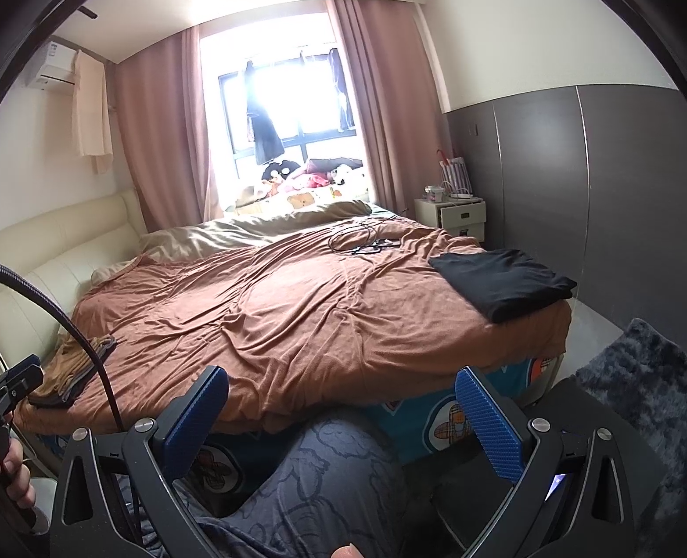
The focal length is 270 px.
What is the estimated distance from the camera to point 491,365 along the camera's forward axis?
492mm

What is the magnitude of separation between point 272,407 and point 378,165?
2.011 meters

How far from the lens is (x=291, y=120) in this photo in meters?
2.125

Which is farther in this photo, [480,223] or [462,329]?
[480,223]

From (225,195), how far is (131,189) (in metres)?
0.774

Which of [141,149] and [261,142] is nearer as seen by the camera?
[141,149]

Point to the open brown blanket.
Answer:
(310, 309)

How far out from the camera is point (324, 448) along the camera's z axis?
0.352 metres

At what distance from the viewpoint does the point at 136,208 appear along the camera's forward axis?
158.5 cm

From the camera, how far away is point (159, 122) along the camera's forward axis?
1490 mm

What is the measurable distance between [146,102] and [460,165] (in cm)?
259.3

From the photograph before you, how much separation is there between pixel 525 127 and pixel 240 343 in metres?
1.951

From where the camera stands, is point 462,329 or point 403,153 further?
point 403,153

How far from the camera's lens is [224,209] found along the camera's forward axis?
1.851 meters

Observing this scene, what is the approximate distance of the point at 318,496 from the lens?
0.265m

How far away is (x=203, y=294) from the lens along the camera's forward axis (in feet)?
2.778

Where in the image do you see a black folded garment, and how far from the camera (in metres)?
(503, 282), 0.561 metres

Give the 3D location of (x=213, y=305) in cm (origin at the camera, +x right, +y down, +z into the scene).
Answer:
(-38.0, 7.5, 74.6)

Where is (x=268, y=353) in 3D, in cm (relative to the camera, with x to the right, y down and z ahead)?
(-14.6, 14.4, 51.4)
